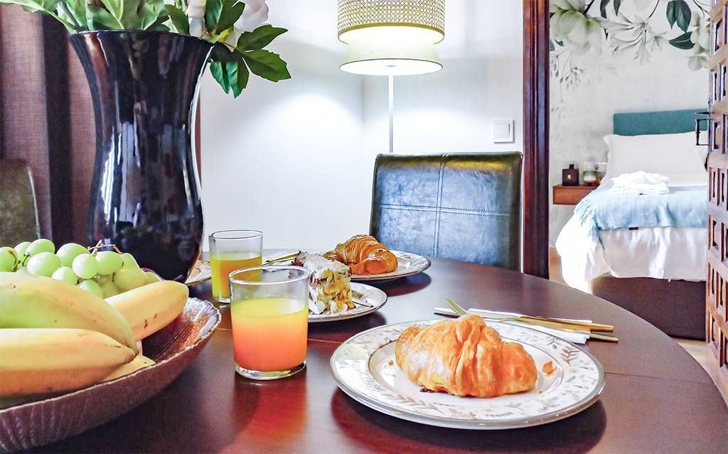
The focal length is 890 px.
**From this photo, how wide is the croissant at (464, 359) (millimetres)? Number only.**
79

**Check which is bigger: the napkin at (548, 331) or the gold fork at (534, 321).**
gold fork

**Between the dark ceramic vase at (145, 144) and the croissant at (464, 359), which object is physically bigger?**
dark ceramic vase

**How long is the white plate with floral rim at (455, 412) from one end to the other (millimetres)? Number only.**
257

